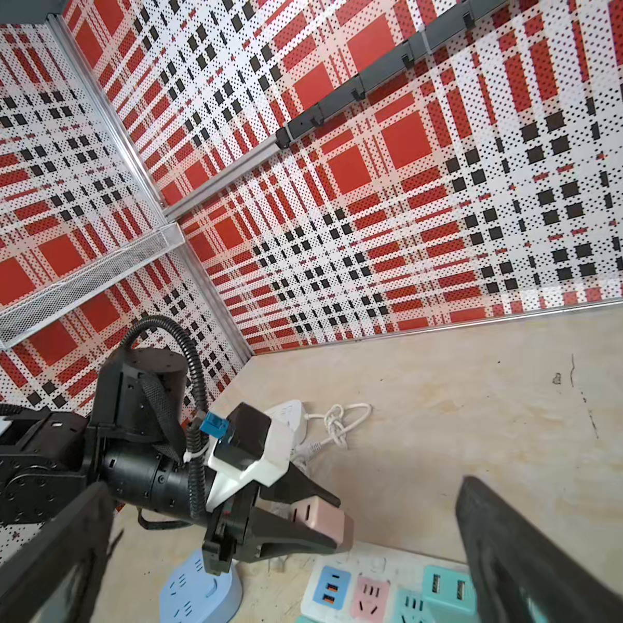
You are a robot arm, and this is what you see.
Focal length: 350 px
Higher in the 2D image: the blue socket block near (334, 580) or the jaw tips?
the jaw tips
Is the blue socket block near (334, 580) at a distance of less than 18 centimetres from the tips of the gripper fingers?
no
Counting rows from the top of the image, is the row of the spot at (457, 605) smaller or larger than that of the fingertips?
larger
